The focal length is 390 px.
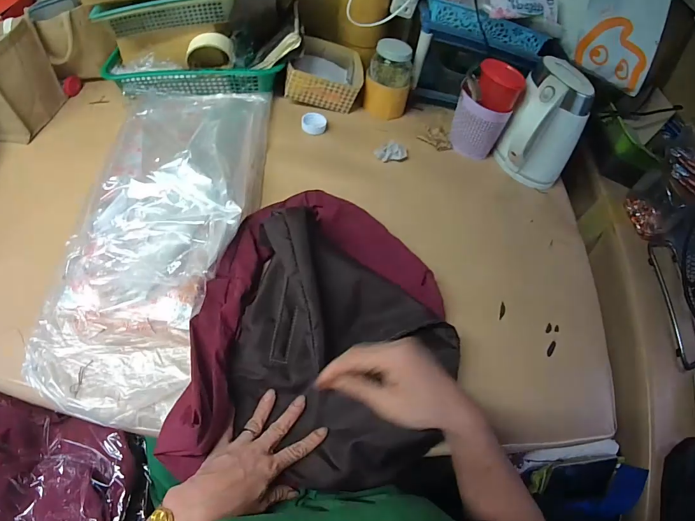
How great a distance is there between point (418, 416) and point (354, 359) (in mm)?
77

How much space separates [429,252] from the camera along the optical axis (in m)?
0.548

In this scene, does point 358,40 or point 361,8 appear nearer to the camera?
point 361,8

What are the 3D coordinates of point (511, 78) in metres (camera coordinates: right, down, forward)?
(0.283, -0.292, 0.552)

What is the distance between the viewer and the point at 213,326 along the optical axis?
1.352 feet

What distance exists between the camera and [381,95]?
66.0 centimetres

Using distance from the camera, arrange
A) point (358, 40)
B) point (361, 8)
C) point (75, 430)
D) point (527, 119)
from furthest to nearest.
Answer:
1. point (358, 40)
2. point (361, 8)
3. point (527, 119)
4. point (75, 430)

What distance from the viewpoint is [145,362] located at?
40.6cm

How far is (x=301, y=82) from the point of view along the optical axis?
60.7 cm

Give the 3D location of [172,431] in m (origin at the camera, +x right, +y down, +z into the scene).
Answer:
(-0.173, 0.176, 0.345)

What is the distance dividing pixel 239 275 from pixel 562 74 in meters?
0.584

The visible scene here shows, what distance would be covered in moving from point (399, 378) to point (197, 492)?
20.4cm

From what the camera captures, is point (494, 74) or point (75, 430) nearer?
point (75, 430)

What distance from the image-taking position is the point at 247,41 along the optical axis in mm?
621

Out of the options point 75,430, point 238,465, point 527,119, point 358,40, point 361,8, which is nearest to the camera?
point 238,465

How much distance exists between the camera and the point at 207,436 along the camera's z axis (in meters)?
0.344

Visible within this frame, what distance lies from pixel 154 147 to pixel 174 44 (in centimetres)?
20.6

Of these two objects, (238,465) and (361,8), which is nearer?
(238,465)

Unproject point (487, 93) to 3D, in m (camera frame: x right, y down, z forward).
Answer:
(0.236, -0.263, 0.560)

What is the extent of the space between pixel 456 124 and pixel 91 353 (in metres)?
0.666

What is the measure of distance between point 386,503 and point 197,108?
631 mm

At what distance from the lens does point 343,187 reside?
578mm

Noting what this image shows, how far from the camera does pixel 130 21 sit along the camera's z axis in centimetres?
48.3
